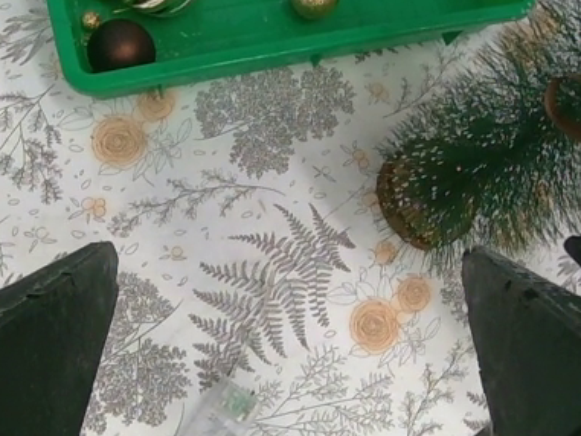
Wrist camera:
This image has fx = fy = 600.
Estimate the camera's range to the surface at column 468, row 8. 52.1 cm
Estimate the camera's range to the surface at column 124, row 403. 41.3 cm
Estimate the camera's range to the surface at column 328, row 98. 48.2 cm
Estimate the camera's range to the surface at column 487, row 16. 45.8 cm
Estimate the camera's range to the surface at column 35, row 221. 41.7 cm
